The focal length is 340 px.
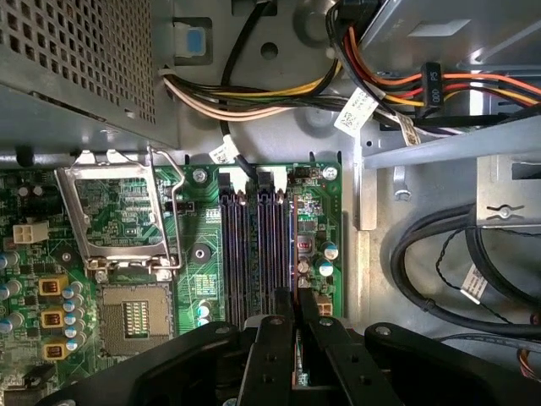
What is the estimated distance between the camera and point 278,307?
0.460 ft

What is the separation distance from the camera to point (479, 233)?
17.5 cm

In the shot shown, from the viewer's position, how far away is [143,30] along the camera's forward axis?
0.139 metres

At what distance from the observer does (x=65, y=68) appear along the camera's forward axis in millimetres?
82

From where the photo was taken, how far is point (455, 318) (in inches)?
7.59

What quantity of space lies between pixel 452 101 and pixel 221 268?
160mm

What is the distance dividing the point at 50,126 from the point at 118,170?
0.054 m

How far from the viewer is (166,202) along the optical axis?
0.565ft

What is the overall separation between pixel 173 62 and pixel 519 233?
7.63 inches

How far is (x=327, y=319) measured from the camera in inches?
4.85

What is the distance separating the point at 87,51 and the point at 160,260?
11.6cm

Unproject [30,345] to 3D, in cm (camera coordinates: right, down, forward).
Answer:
(-13.7, 7.9, 18.8)

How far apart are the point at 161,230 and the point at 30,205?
0.251ft

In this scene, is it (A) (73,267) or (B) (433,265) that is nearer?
(A) (73,267)

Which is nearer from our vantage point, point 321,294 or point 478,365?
point 478,365

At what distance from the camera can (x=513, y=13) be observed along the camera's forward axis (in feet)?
0.378

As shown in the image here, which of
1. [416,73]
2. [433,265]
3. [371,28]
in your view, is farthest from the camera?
[433,265]

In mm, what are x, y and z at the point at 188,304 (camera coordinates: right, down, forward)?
(-47, 55, 189)

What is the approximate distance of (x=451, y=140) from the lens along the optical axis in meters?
0.097

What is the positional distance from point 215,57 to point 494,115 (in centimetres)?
15.6

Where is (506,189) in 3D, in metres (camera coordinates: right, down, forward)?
(0.104, -0.008, 0.146)

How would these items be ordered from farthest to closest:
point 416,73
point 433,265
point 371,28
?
1. point 433,265
2. point 416,73
3. point 371,28

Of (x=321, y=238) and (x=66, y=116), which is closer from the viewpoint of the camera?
(x=66, y=116)
